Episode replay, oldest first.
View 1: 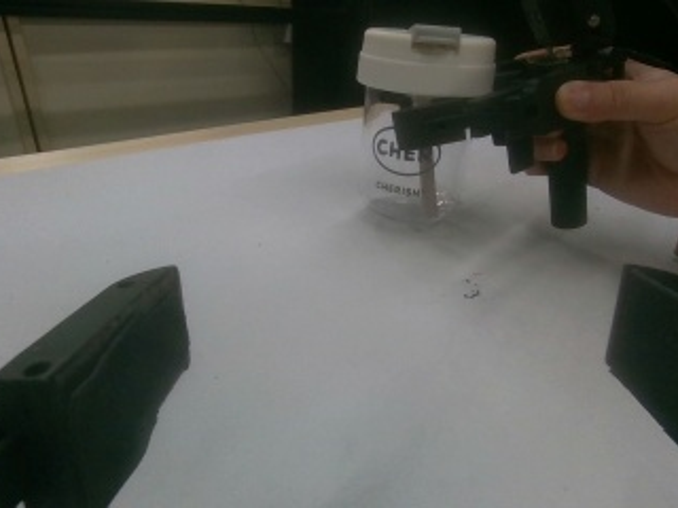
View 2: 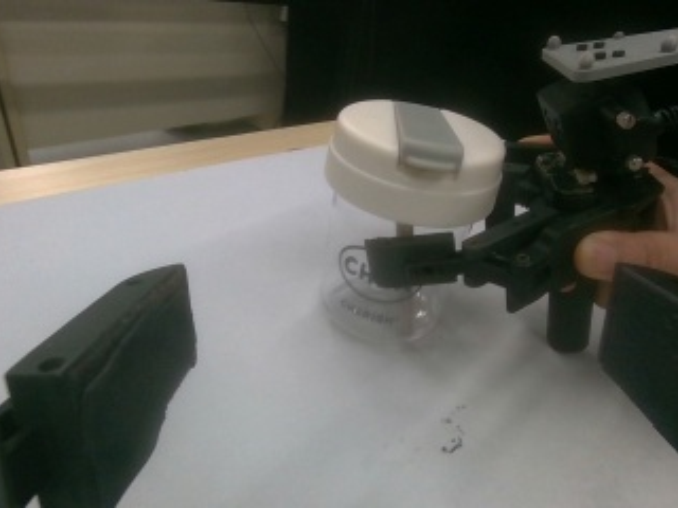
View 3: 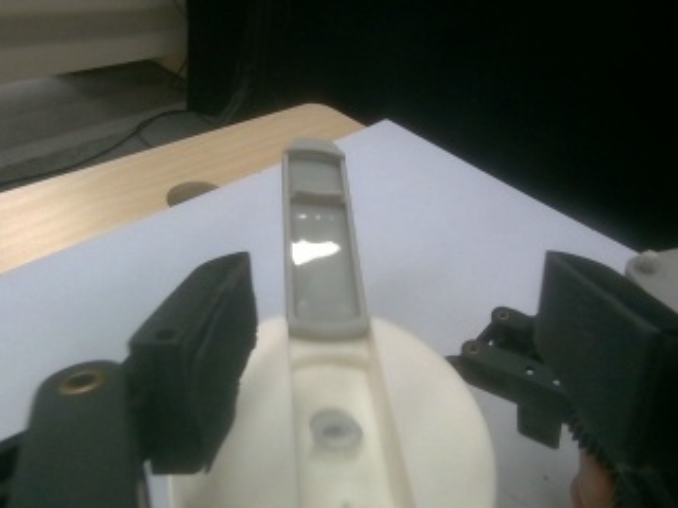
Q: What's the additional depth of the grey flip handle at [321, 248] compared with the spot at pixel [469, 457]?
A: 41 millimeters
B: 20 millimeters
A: A
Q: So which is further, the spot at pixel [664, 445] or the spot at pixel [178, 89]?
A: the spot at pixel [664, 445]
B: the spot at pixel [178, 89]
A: B
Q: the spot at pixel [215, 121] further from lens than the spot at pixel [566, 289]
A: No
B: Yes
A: B
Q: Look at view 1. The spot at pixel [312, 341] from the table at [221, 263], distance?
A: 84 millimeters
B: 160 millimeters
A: A
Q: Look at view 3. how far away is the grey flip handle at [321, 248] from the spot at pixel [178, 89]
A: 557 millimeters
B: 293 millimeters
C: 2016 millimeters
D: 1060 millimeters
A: C
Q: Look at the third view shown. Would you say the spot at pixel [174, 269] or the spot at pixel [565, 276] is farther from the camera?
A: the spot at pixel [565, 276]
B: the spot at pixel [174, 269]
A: B
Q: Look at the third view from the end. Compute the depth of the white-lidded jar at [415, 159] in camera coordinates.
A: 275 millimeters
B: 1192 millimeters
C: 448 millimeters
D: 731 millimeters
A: A
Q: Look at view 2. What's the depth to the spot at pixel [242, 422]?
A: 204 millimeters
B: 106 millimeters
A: A
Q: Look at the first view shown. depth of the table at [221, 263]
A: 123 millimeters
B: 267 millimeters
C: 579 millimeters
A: B
